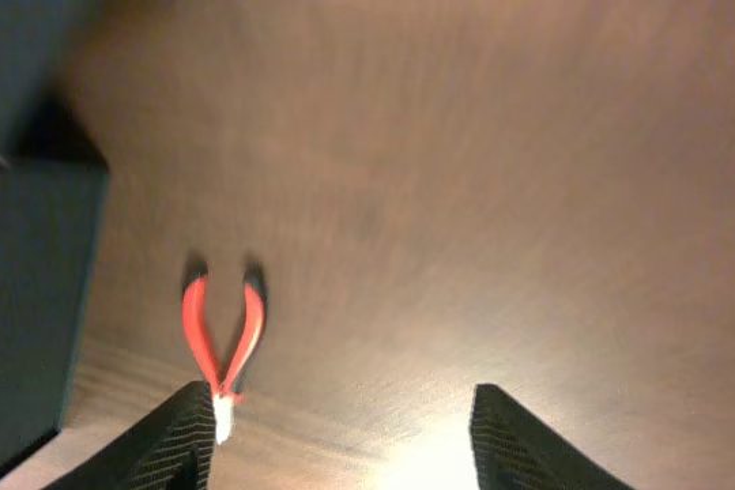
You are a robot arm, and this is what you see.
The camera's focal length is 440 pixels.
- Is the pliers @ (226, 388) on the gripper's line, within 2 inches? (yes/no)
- No
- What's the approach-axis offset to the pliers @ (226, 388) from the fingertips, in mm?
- 140 millimetres
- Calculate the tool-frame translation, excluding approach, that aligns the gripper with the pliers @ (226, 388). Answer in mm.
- Left by 73 millimetres, down by 125 millimetres
